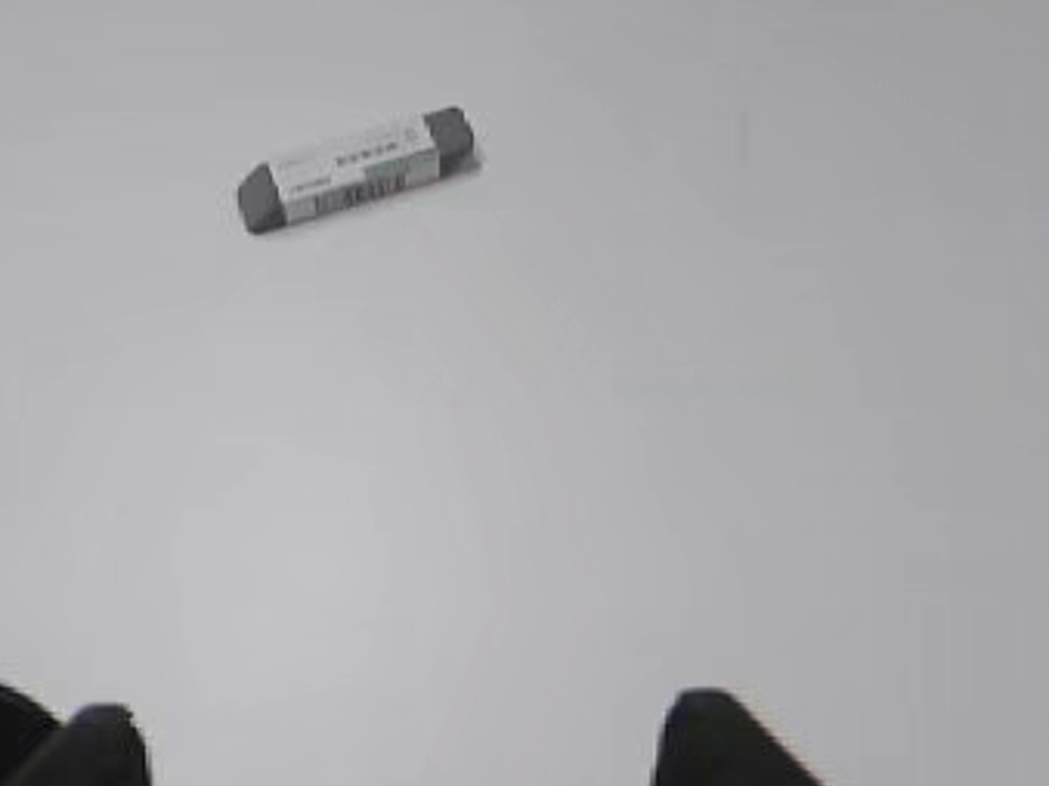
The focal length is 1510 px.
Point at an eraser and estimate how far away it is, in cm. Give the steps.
Position in the image: (397, 156)
Edges: (239, 205), (472, 134)
Apparent span = √((472 − 239)² + (205 − 134)²) = 244 px
Real span ≈ 6.4 cm
Distance from the camera = focal length × real span ÷ apparent span = 1510 × 6.4 ÷ 244 = 39.6 cm
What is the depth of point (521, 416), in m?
0.373
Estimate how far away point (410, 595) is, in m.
0.354
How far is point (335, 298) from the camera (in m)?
0.392
